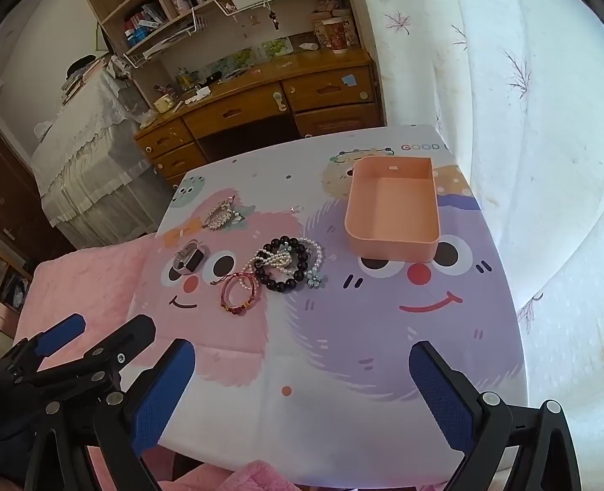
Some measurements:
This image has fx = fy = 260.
Camera distance of point <225, 86>, in m? A rough figure will do. Reply in plain English.
=> 1.02 meters, roughly.
Let me know the depth of point <116, 316>. In m, please. A rough figure will do. Reply in plain English.
=> 0.67 meters.
Need depth of point <312, 59> from the camera. In m, please. A rough figure will do. Reply in plain English.
=> Roughly 0.94 meters.
what is distance of point <337, 284> to the camera
In m, please. A rough figure will do. Reply in plain English.
=> It's 0.36 meters away.
